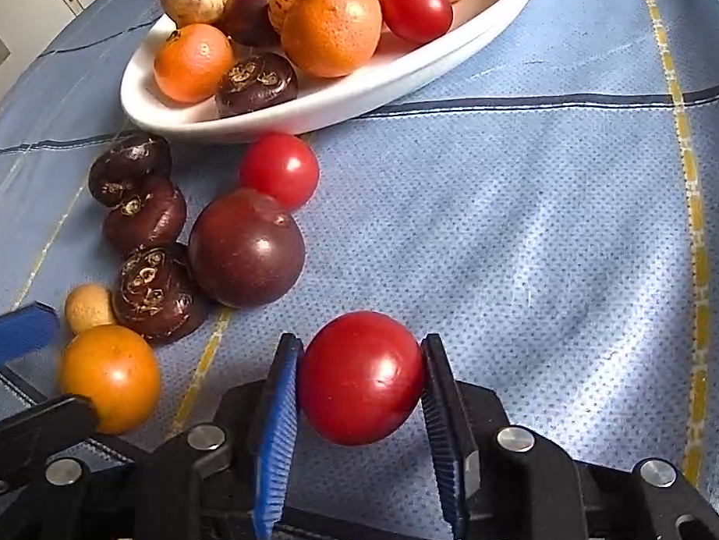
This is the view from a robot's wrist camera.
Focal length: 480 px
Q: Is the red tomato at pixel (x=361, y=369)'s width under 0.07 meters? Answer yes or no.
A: yes
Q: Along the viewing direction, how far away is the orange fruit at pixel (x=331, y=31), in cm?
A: about 18.7 centimeters
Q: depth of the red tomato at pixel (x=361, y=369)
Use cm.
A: about 10.6 centimeters
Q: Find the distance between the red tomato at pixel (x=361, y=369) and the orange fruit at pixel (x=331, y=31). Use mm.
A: about 140 millimeters
